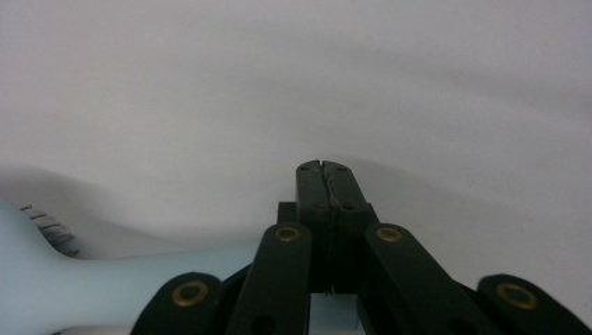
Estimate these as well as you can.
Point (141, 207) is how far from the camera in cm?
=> 12.7
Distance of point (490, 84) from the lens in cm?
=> 12.7
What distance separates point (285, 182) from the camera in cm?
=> 12.5
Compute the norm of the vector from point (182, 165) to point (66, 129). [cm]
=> 5.8
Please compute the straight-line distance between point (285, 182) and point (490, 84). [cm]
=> 9.6
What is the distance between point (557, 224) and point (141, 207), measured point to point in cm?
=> 16.6
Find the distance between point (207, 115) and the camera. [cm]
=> 13.2
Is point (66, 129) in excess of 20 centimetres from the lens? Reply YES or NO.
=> NO
